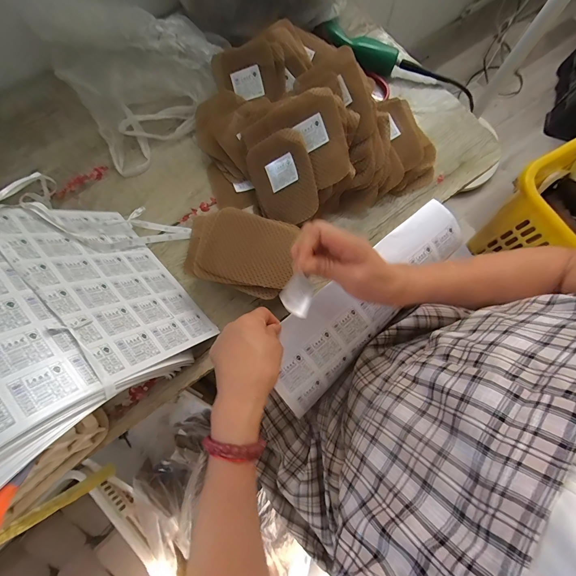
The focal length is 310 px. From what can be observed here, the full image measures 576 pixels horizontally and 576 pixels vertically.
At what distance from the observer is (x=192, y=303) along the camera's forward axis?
451 millimetres

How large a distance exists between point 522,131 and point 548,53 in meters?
0.463

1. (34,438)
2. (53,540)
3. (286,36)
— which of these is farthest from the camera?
(53,540)

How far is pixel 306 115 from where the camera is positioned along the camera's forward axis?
43.1 centimetres

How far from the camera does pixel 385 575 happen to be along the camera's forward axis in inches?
7.19

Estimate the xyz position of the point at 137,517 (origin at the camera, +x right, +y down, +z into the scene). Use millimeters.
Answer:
(-345, 527, 720)

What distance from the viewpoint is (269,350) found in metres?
0.314

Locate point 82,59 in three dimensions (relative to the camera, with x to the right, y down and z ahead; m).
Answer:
(-0.329, -0.365, 0.501)

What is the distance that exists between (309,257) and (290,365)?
142 millimetres

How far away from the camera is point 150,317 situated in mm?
382

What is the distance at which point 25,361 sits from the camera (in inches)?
10.57

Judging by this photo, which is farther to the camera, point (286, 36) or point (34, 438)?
point (286, 36)

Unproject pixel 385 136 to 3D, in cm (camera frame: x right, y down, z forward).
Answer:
(14.8, -22.9, 47.3)

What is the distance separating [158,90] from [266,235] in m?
0.319

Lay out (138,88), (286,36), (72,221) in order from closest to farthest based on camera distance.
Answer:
(72,221) < (286,36) < (138,88)

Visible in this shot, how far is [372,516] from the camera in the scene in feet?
0.681

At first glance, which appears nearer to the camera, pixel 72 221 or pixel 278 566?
pixel 72 221

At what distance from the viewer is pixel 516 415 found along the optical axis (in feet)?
0.630

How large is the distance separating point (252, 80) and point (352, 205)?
0.806ft

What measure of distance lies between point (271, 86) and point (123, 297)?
37.9cm

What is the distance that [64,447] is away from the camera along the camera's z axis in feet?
1.136

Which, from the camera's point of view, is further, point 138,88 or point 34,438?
point 138,88

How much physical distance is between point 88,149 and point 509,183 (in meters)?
1.344
